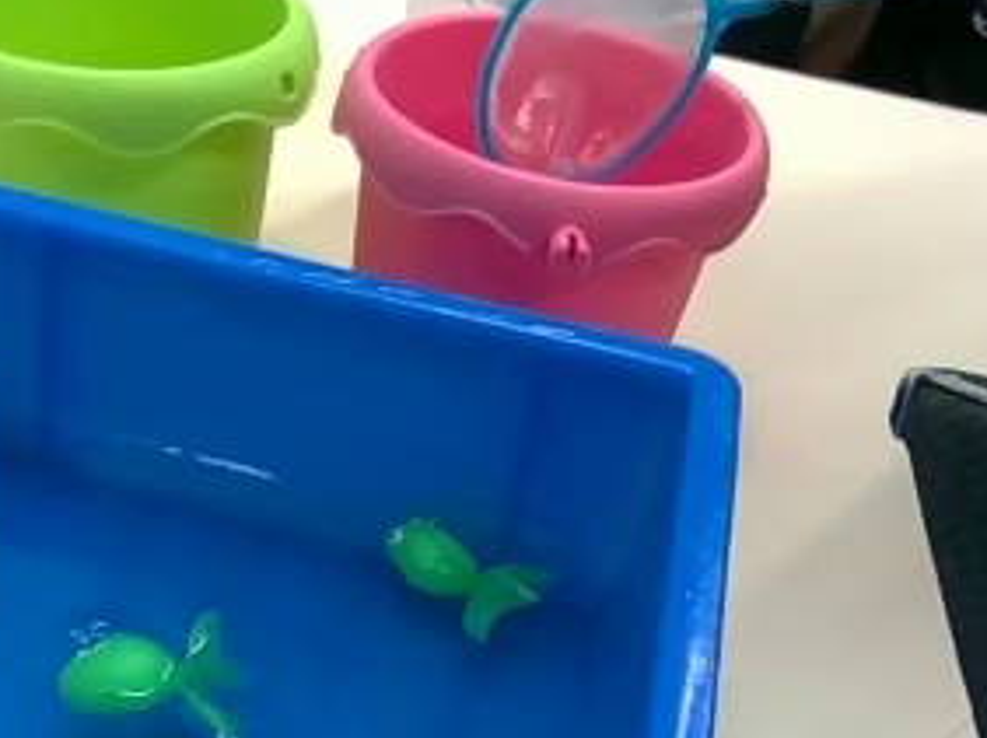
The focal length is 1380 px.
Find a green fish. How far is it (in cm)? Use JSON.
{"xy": [432, 557], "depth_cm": 31.3}
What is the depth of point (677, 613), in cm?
23.7
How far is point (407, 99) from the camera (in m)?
0.376
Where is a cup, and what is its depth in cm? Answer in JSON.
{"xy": [75, 36], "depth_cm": 41.4}
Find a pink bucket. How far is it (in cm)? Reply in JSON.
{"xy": [603, 253], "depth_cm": 32.4}
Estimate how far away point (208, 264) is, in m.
0.306
